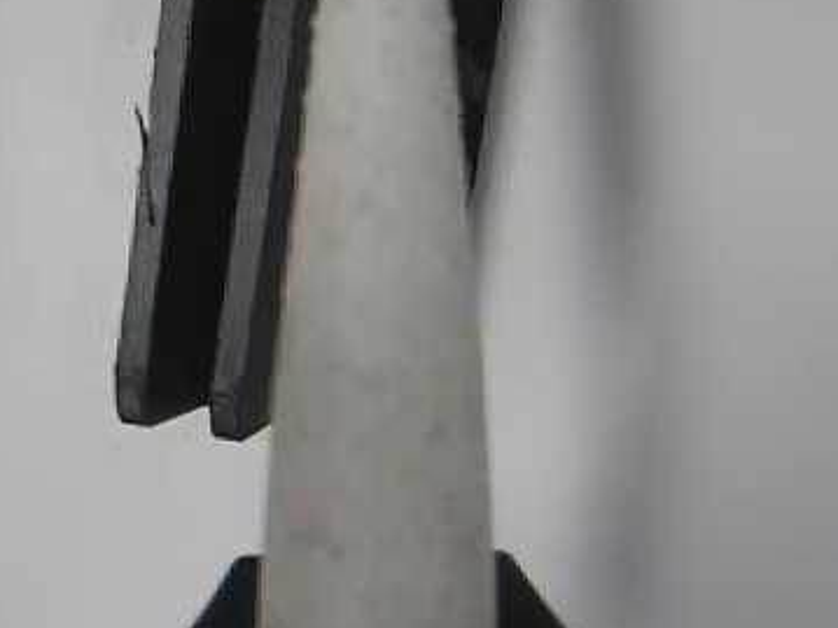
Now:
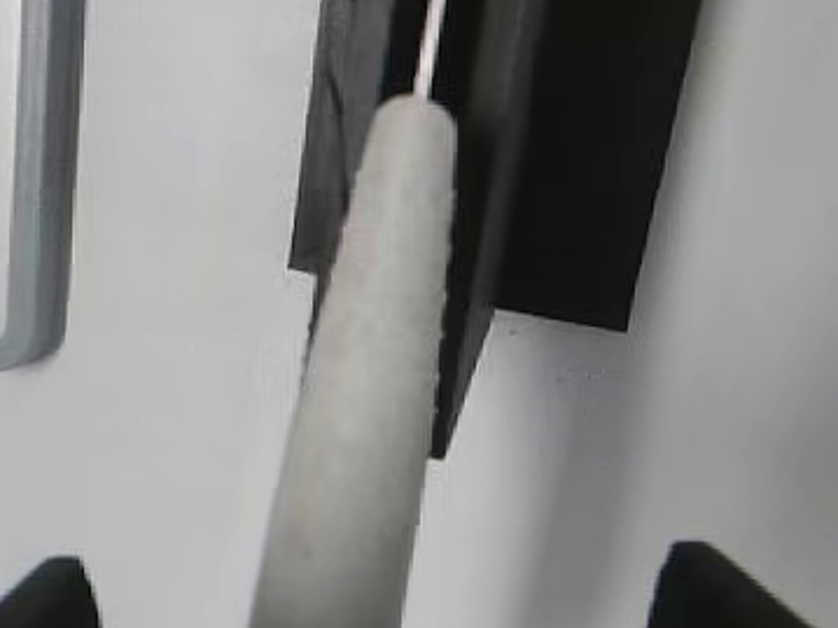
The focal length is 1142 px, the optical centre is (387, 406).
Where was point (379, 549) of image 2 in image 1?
moved
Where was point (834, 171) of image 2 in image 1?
[598, 264]
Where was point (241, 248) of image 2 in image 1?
[92, 344]
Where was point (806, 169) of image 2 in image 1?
[576, 263]
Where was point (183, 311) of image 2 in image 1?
[37, 404]
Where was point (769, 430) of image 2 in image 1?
[566, 492]
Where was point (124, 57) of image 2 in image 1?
out of view
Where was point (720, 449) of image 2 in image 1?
[525, 512]
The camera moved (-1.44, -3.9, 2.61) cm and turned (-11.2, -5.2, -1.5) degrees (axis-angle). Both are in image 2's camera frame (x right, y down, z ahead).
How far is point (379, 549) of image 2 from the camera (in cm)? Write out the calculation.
In image 1: it moved, so can't triangulate
Depth by eye ~ 13.2 cm
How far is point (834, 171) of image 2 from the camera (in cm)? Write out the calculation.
In image 1: (598, 264)
Lens distortion: small
Corrected for the turn = (598, 264) rotated by (11.2, 5.2, 1.5) degrees = (727, 30)
Shift in y = 30 - 171 = -141 px
Pixels from centre = 30 - 406 = -376 px
Depth = (focal length * move down - pixels from centre * move ahead) / shift = (1142 * (-3.9) - (-376) * 2.61) / (-141) = (-4453.8 - (-981.36)) / (-141) = -3472.44 / (-141) = 24.6 cm
